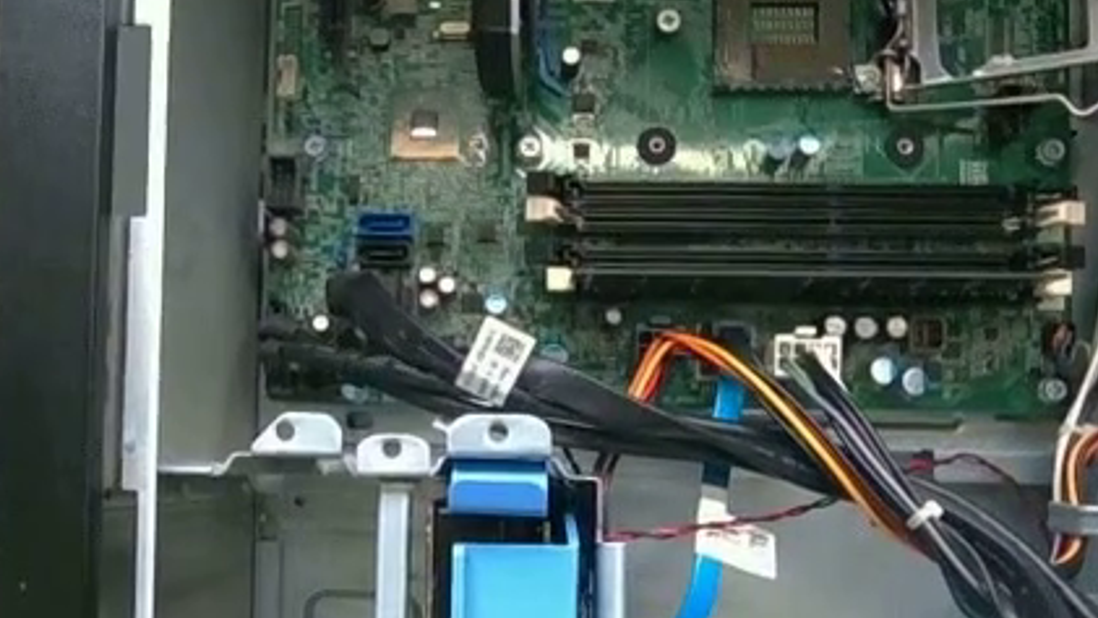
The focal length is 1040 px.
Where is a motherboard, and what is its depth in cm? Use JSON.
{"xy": [585, 76], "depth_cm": 31.8}
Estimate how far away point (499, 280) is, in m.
0.32
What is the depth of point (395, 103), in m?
0.32
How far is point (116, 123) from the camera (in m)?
0.17
